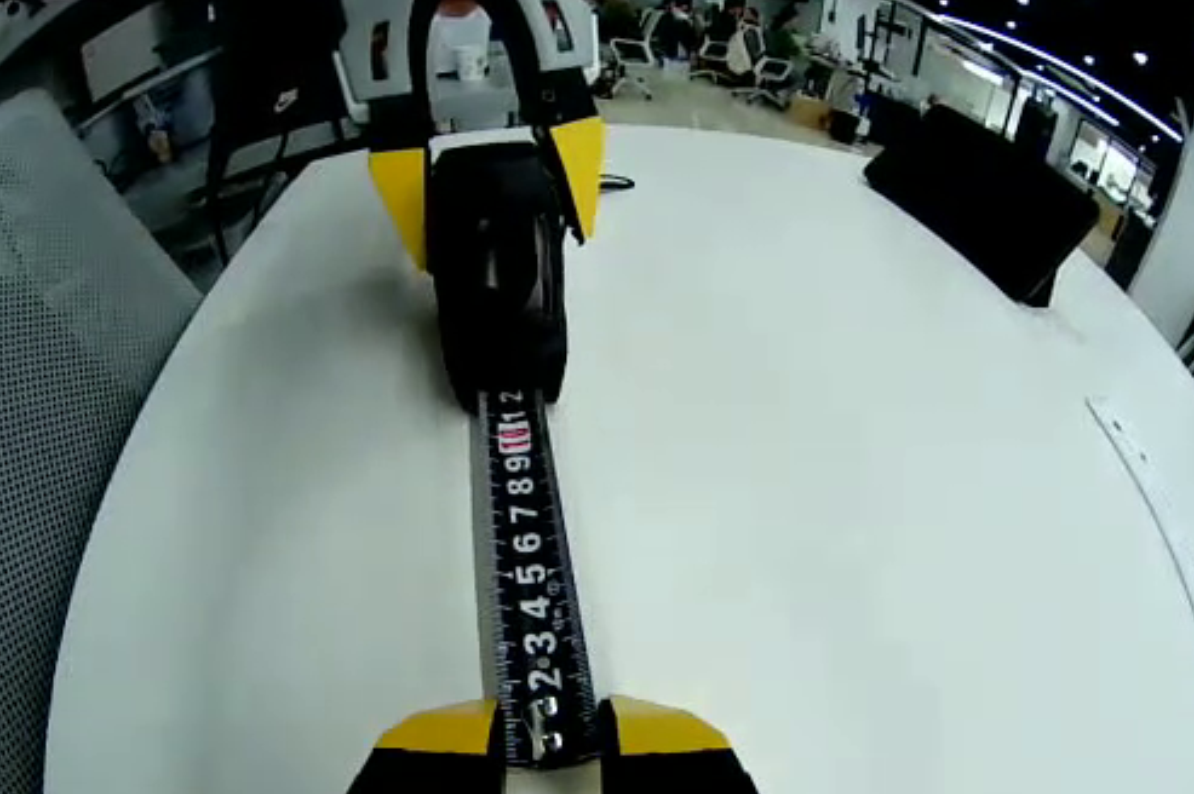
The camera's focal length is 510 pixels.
| camera range to the tape measure at (536,623) (meters) | 0.13 |
| width of the tape measure at (536,623) in scene (meters) | 0.02 |
